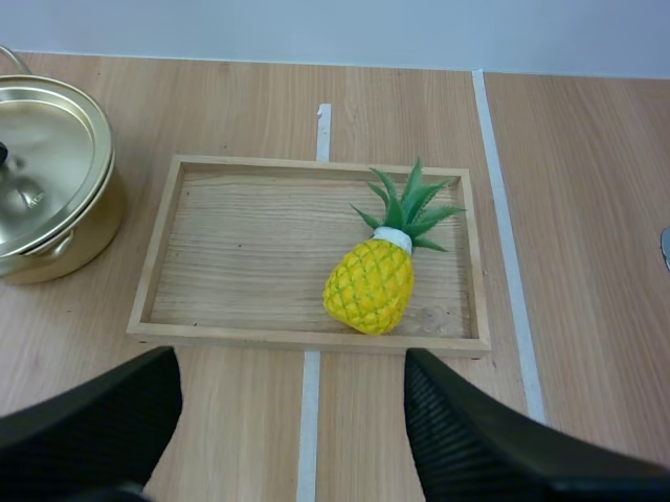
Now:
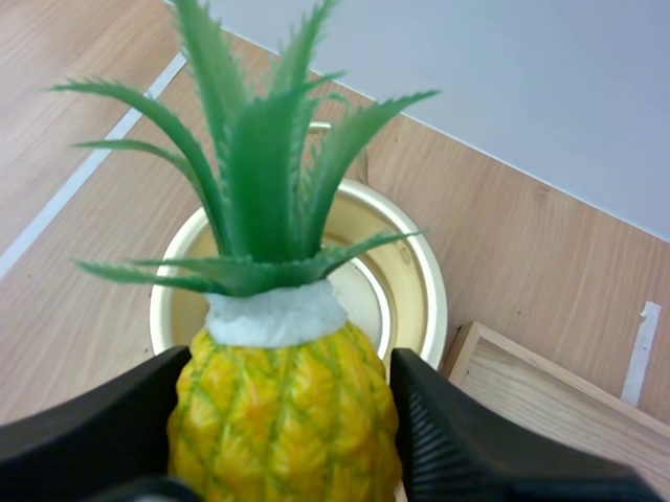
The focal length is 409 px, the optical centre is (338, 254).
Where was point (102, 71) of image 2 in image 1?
out of view
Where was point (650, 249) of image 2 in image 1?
[315, 72]
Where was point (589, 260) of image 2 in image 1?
[272, 95]
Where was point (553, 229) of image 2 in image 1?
[239, 86]
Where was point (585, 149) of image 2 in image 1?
[204, 7]
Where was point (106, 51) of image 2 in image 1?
out of view
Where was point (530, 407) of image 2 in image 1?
[242, 197]
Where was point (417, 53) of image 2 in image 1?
out of view
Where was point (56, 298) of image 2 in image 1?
out of view
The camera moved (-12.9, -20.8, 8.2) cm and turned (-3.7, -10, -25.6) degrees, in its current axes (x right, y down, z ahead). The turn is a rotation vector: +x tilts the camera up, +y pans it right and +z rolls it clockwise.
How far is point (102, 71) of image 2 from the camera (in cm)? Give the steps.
Match in image 1: out of view, so can't triangulate
Depth ≈ 40.9 cm
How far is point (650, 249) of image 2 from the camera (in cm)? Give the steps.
Match in image 1: (315, 72)
Lens distortion: small
Without the rotation = (315, 72) rotated by (3.7, 10, 25.6) degrees = (477, 60)
Shift in y = 60 - 249 = -189 px
Pixels from centre = 60 - 254 = -194 px
Depth = (focal length * move down - pixels from centre * move ahead) / shift = (409 * (-20.8) - (-194) * 8.2) / (-189) = (-8507.2 - (-1590.8)) / (-189) = -6916.4 / (-189) = 36.6 cm
